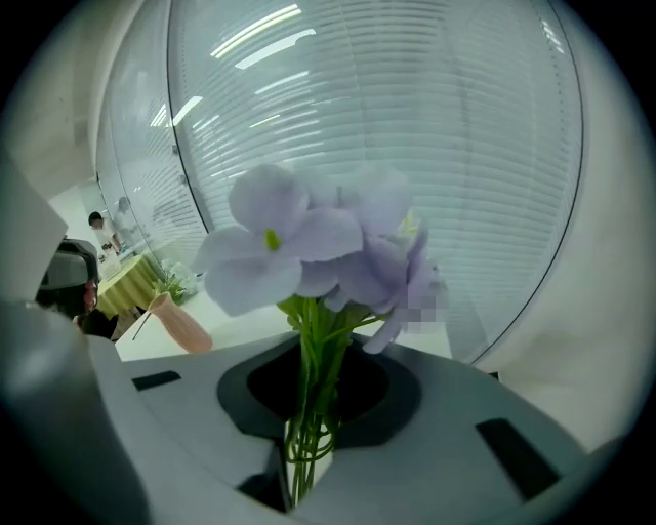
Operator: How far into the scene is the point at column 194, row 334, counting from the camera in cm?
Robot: 21.8 cm
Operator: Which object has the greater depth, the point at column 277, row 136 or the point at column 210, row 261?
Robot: the point at column 277, row 136
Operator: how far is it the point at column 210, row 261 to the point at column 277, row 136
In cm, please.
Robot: 32.5 cm
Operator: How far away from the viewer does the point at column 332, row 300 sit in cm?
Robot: 8.0 cm
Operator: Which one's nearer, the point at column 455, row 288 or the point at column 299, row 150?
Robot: the point at column 299, row 150
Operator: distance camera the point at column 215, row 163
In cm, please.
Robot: 33.9 cm
